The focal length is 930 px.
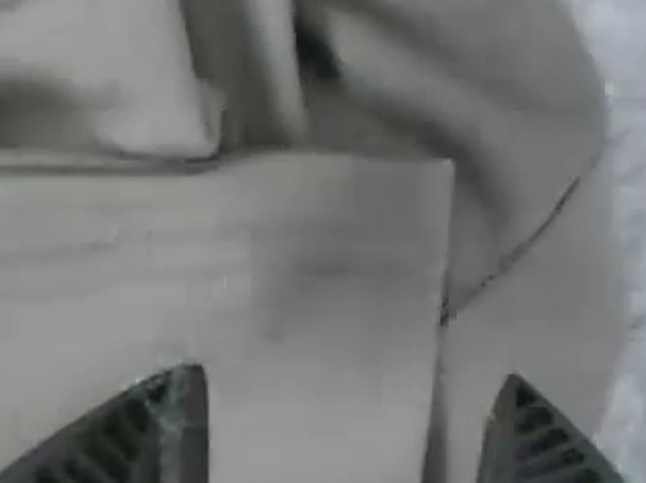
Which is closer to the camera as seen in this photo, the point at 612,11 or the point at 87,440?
the point at 87,440

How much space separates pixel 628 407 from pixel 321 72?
0.09m

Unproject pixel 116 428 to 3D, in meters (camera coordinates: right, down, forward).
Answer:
(-0.026, 0.023, 0.115)

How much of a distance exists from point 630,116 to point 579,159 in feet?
0.04

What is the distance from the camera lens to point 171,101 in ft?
0.49

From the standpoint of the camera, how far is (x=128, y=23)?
0.472ft

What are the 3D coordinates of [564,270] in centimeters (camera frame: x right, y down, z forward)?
(4.6, 0.5, 18.2)

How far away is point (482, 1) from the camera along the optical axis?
0.17 meters

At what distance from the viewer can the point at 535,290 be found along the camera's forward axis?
0.18 m

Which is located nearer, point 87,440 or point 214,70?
point 87,440

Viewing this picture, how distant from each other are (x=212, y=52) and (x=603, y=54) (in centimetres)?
7.0

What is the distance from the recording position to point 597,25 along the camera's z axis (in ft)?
0.56

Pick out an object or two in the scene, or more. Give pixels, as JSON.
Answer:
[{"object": "crumpled dark shirt", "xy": [110, 245]}]

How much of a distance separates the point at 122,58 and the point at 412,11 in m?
0.05

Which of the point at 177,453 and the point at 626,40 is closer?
the point at 177,453

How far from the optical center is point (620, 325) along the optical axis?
18.7cm

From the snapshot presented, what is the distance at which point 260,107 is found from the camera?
16.1 centimetres

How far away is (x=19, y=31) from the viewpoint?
14.2cm
